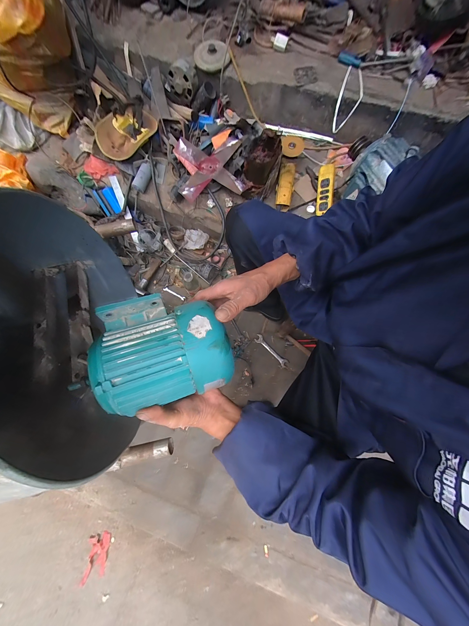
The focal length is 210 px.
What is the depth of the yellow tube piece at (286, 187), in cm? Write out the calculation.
Edge pixels: (289, 160), (281, 209)
Physical size parallel to the image plane ≈ 19.5 cm
Size in the image = √((289 - 281)² + (209 - 160)²) = 50 px
Distance from the camera = focal length × physical size / size in the image = 210 × 19.5 / 50 = 81.9 cm
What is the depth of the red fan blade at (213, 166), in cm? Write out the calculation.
Edge pixels: (180, 190), (244, 189)
Physical size parallel to the image plane ≈ 25.5 cm
Size in the image = √((244 - 180)² + (190 - 189)²) = 64 px
Distance from the camera = focal length × physical size / size in the image = 210 × 25.5 / 64 = 83.7 cm
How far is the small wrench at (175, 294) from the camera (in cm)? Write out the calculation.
Edge pixels: (163, 288), (185, 300)
Physical size parallel to the image plane ≈ 11.6 cm
Size in the image = √((185 - 163)² + (300 - 288)²) = 25 px
Distance from the camera = focal length × physical size / size in the image = 210 × 11.6 / 25 = 97.4 cm
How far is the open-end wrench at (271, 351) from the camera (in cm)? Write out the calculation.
Edge pixels: (256, 336), (287, 366)
Physical size parallel to the image plane ≈ 18.3 cm
Size in the image = √((287 - 256)² + (366 - 336)²) = 43 px
Distance from the camera = focal length × physical size / size in the image = 210 × 18.3 / 43 = 89.4 cm
